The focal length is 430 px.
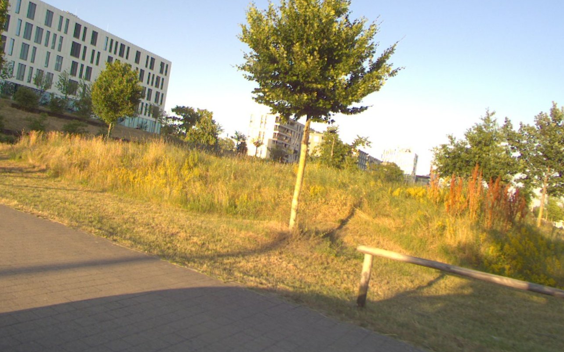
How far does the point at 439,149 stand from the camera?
30.9m

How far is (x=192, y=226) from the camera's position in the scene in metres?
9.17

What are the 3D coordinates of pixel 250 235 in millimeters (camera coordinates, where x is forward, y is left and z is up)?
(8644, 634, -1138)

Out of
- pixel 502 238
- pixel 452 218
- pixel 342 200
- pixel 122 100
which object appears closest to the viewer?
pixel 502 238

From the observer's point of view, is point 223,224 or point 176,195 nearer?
point 223,224

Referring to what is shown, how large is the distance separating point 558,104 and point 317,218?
17.6 meters

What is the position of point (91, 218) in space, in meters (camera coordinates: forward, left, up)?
(8.12, 3.67, -0.80)

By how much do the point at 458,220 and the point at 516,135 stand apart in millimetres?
14982

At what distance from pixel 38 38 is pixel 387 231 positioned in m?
84.2

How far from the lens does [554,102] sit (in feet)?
73.0

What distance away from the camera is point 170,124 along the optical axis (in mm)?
74147

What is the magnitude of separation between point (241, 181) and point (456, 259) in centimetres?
715

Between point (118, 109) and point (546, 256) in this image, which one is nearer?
point (546, 256)

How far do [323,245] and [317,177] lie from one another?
4294 millimetres

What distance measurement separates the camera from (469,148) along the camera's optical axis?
32.7 m

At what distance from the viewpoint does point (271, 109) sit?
8.53 meters

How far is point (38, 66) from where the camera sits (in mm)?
72886

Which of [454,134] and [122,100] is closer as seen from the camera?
[122,100]

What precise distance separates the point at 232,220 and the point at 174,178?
419 centimetres

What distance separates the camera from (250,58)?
8.11 meters

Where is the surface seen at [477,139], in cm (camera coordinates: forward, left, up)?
(3041, -1311, 240)

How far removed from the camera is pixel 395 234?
10088mm

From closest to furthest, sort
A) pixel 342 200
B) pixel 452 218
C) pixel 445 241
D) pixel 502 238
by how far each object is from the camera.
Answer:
pixel 502 238
pixel 445 241
pixel 452 218
pixel 342 200
